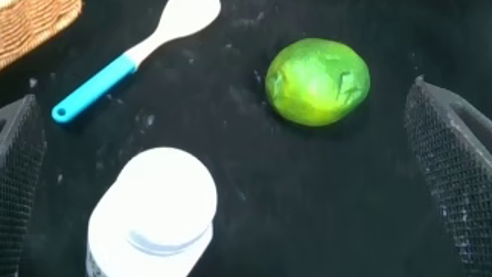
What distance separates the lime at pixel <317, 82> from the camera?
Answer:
Around 13.8 in.
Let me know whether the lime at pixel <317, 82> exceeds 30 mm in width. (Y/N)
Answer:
Y.
